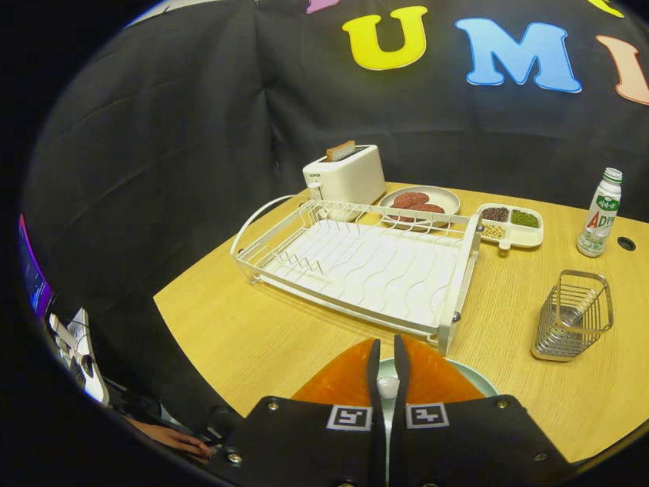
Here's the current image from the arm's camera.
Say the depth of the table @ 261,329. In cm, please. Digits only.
39.2
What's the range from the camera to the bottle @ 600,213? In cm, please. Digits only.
23.0
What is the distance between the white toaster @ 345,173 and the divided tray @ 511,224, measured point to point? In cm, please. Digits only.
40.0
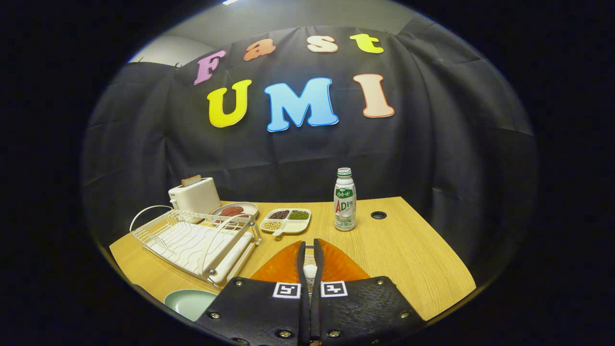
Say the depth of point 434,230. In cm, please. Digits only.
33.5
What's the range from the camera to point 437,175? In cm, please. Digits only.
60.4
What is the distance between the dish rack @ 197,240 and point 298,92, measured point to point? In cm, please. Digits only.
84.5
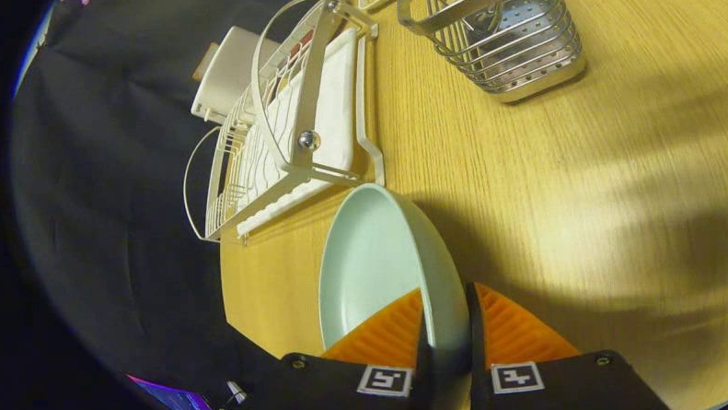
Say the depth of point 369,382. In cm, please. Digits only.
7.0
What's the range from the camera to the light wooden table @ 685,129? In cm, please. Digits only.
7.9
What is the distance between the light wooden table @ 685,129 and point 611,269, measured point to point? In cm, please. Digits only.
9.3
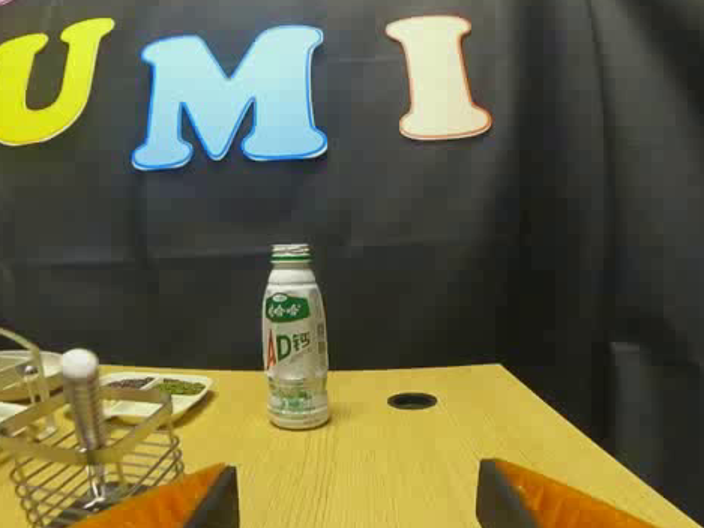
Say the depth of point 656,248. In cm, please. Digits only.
68.1
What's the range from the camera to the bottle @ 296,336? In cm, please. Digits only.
44.4
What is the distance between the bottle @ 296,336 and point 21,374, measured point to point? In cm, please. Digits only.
26.8
